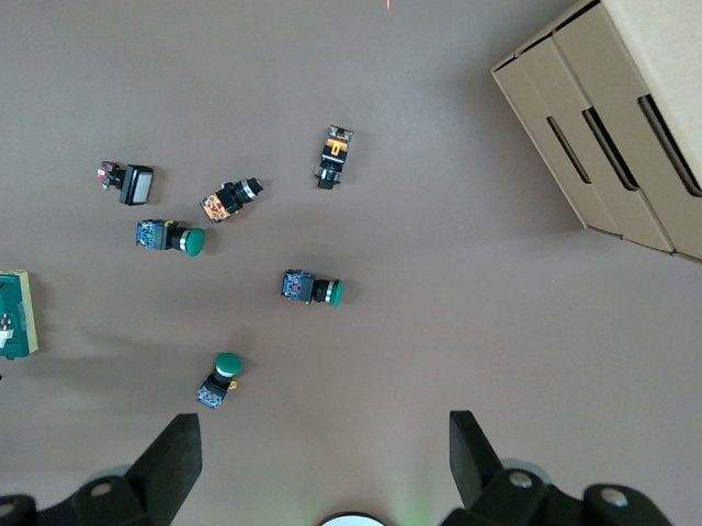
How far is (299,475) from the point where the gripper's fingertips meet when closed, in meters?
0.575

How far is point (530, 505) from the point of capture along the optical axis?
0.310 feet

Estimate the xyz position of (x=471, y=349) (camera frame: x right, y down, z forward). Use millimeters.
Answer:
(168, 121, 607)

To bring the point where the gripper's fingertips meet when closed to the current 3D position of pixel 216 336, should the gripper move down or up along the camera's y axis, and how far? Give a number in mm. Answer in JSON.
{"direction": "down", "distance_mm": 44}

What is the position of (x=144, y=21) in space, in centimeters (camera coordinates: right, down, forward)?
(-25.4, -29.6, 51.0)

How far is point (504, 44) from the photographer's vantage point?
0.507 m

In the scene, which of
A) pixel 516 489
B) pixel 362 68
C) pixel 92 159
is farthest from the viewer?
pixel 92 159

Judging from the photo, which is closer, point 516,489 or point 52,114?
point 516,489

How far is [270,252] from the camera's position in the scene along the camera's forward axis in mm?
578

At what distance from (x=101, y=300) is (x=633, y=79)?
660 mm

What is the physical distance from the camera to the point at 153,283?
23.31 inches

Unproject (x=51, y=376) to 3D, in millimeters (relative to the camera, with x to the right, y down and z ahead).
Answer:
(-455, 168, 631)

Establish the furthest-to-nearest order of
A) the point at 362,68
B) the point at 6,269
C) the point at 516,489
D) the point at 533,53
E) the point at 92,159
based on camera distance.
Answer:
the point at 6,269
the point at 92,159
the point at 362,68
the point at 533,53
the point at 516,489

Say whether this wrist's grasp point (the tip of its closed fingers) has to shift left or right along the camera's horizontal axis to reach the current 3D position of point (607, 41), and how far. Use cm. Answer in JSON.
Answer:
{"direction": "right", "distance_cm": 19.1}

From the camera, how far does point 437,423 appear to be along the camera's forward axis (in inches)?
25.11

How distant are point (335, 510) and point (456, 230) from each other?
486 mm

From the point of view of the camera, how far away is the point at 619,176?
39.6cm

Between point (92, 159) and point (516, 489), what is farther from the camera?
point (92, 159)

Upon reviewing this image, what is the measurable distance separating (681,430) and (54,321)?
942 millimetres

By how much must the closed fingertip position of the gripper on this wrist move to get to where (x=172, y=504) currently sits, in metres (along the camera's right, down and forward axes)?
(-0.044, 0.013, -0.037)

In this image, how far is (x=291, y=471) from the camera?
664 millimetres

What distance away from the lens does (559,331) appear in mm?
597

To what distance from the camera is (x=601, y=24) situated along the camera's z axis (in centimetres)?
29.3

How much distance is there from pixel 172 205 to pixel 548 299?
1.733ft

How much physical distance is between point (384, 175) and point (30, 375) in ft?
1.975

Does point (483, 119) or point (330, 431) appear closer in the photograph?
point (483, 119)

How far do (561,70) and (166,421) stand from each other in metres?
0.683
